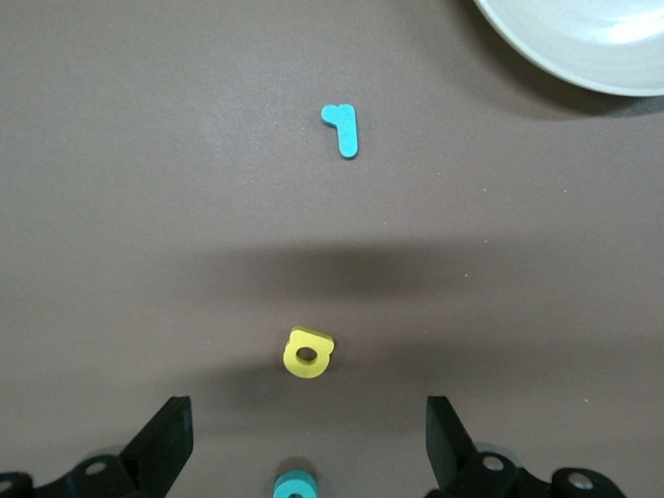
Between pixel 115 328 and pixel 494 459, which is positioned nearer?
pixel 494 459

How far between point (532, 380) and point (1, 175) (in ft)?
0.99

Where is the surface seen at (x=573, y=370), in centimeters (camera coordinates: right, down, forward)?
(13.6, 6.7, 22.8)

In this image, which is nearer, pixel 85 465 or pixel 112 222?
pixel 85 465

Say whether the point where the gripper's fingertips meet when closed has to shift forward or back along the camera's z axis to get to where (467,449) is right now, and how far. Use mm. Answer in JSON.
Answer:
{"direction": "back", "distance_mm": 50}

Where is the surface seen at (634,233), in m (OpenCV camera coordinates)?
(0.164, -0.011, 0.218)

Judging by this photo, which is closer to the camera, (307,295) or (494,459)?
(494,459)

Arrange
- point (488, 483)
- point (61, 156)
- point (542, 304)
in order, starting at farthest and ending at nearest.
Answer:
point (542, 304) > point (61, 156) > point (488, 483)

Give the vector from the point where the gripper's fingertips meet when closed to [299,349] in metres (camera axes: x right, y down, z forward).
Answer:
(-0.009, -0.010, 0.056)

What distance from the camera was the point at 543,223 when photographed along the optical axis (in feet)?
0.70

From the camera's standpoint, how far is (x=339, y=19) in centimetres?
19.6

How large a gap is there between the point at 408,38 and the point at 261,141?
0.292ft

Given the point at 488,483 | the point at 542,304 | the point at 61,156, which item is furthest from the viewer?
the point at 542,304

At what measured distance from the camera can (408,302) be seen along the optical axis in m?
0.22

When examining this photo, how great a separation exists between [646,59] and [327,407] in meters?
0.24

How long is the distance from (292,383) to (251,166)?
0.390 ft

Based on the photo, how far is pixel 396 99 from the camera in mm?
202

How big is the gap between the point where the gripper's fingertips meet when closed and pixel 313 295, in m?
0.07

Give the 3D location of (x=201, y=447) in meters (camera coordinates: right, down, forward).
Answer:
(-0.075, 0.110, 0.226)

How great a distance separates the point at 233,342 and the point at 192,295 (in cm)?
3.4

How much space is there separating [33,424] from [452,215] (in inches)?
10.04

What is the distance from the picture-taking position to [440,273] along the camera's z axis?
0.22 meters

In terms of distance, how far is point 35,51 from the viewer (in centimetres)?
19.2

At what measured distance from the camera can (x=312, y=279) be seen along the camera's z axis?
21.4 centimetres

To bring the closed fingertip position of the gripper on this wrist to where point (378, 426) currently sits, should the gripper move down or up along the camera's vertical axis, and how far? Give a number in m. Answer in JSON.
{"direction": "down", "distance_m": 0.036}

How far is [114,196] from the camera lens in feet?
0.67

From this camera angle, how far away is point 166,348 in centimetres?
21.6
